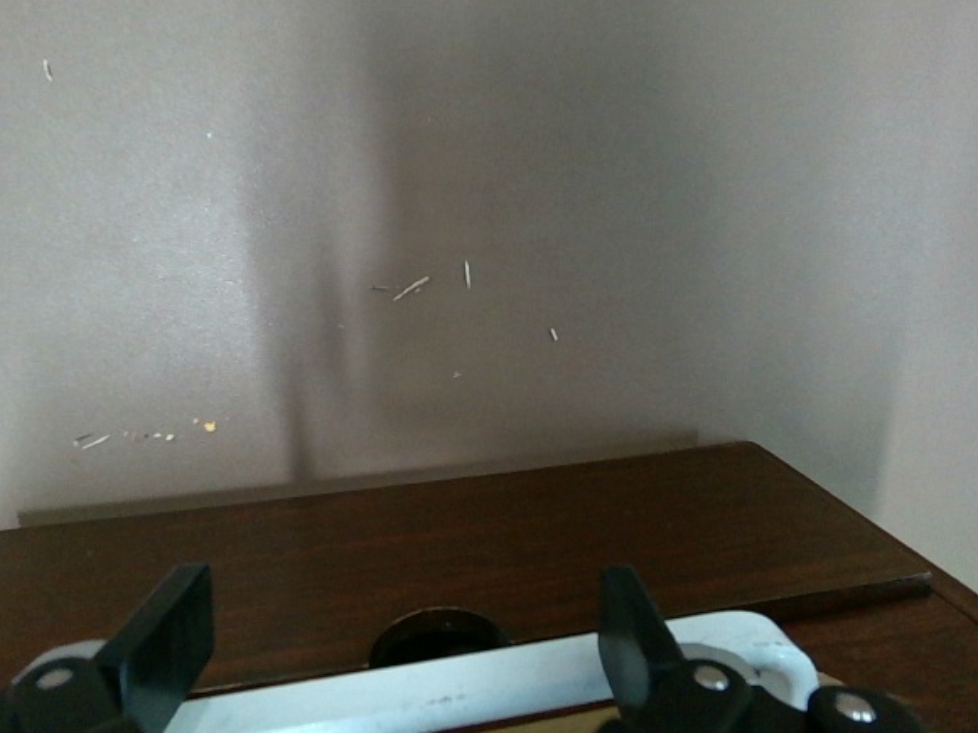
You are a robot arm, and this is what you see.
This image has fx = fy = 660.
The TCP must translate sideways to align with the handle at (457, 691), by 1.3 cm to the right.
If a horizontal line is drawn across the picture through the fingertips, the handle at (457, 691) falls below it.
